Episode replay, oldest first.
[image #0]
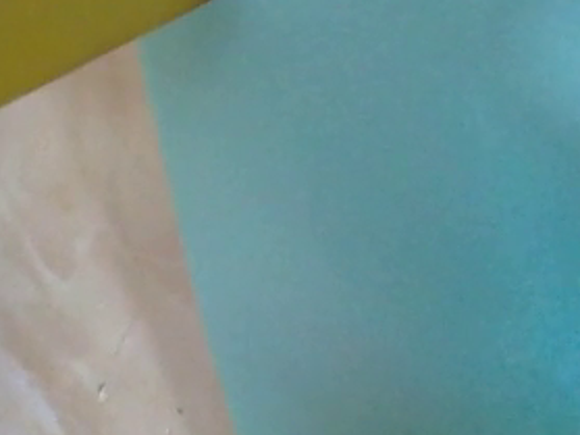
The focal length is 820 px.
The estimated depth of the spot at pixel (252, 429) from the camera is 9.0 centimeters.
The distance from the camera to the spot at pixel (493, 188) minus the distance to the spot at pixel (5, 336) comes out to -6.0 centimeters.
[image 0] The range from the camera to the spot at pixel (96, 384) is 11.0 centimeters.
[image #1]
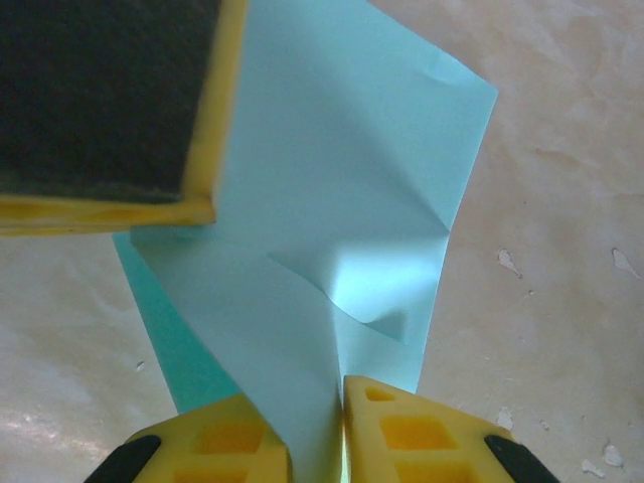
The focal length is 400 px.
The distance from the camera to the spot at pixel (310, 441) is 7.1 centimeters.
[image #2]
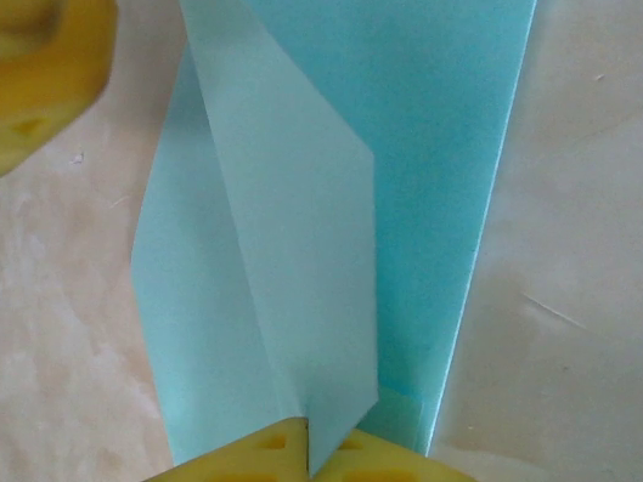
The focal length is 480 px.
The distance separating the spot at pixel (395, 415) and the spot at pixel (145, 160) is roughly 10.3 centimeters.
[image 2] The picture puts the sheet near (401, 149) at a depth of 9.4 centimeters.
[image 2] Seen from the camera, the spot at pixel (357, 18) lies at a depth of 10.4 centimeters.
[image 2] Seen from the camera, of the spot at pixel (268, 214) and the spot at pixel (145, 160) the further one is the spot at pixel (145, 160).
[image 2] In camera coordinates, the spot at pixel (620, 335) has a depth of 7.1 centimeters.
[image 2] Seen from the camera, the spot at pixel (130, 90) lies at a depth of 15.2 centimeters.
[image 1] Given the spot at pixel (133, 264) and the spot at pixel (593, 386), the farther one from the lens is the spot at pixel (593, 386).
